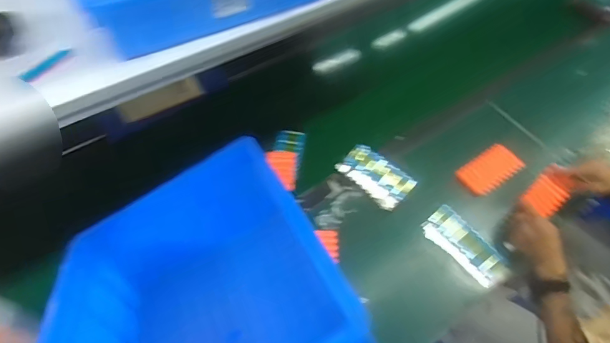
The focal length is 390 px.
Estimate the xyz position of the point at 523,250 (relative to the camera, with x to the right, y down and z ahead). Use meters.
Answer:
(0.453, 0.164, 0.815)

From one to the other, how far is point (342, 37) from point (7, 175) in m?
1.238

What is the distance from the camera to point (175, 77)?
0.437m

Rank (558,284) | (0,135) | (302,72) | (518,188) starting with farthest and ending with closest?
(302,72)
(518,188)
(558,284)
(0,135)

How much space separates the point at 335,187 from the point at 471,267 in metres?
0.334

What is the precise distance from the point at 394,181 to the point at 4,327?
28.60 inches

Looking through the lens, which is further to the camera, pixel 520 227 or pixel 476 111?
pixel 476 111

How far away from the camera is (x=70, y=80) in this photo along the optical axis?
413mm

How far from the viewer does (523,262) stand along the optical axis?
2.688 ft

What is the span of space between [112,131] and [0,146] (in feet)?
0.857

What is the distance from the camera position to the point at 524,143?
1.096 m

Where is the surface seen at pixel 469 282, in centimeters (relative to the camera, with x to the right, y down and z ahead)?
(35.4, 23.7, 84.3)

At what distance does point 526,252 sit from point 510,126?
1.457 feet

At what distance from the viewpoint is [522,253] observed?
819 mm

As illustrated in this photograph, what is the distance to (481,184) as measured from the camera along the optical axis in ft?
3.014

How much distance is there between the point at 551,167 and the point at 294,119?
0.859 meters

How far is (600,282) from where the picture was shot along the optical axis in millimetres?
1066

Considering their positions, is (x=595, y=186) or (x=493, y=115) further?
(x=493, y=115)

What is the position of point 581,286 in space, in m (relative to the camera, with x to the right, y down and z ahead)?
(0.745, 0.310, 1.059)

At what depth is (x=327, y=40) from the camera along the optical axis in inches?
62.83

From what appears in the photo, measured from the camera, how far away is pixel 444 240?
2.750 ft

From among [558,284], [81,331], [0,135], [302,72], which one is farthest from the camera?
[302,72]

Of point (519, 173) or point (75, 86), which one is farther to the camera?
point (519, 173)
